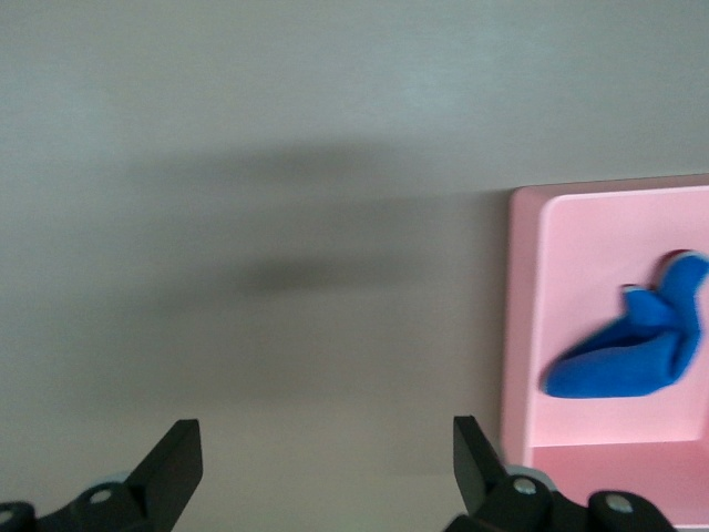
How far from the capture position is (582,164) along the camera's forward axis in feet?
1.285

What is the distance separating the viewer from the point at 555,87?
370mm

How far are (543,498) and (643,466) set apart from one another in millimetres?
484

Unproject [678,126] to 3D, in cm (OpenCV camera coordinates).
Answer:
(28.6, -12.5, 37.8)

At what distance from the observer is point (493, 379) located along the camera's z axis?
1.536 feet

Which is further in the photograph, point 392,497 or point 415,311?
point 392,497

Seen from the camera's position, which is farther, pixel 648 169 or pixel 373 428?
pixel 373 428

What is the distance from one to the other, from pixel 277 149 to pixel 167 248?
0.152 m

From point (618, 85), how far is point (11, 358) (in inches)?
26.66

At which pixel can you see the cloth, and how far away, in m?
(632, 355), 0.386 m

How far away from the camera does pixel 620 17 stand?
351mm

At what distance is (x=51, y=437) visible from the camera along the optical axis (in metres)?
0.512

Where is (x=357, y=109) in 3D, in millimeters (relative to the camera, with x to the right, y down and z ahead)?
(0, -141, 381)

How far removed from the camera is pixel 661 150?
385 mm

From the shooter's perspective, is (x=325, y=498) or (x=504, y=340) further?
(x=325, y=498)

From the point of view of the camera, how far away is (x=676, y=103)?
37.2 centimetres

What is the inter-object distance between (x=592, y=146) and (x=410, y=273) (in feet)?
0.663

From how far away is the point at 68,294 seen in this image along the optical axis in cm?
44.9
